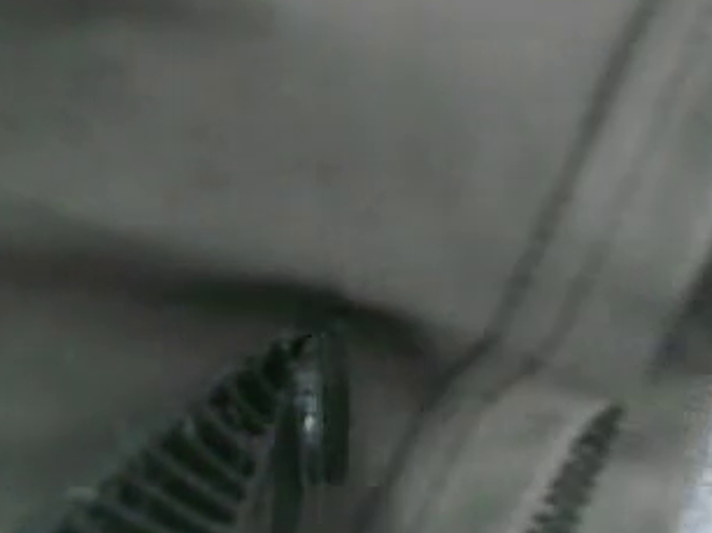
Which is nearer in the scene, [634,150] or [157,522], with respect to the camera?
[157,522]

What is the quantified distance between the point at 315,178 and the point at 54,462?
0.044 m

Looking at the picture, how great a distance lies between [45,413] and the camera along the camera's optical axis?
129mm

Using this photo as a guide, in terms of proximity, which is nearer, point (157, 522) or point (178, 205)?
point (157, 522)

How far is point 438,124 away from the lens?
120 mm

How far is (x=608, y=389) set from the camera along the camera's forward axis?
124 mm

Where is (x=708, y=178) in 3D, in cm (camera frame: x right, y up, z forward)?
(4.1, 1.0, 11.9)

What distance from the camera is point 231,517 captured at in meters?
0.099

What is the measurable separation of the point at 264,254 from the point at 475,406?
0.100 ft

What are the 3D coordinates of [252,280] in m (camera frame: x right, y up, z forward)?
(-0.012, -0.001, 0.124)

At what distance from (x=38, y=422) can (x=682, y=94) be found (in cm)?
8.4

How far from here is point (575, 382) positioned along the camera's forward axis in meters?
0.124

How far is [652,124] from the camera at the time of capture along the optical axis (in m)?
0.118

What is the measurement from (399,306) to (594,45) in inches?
1.50

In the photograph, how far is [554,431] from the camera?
124 mm

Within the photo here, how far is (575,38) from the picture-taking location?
118 mm

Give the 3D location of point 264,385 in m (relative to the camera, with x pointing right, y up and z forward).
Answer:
(-0.009, -0.012, 0.114)

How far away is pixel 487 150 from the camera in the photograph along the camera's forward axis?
12.0 centimetres
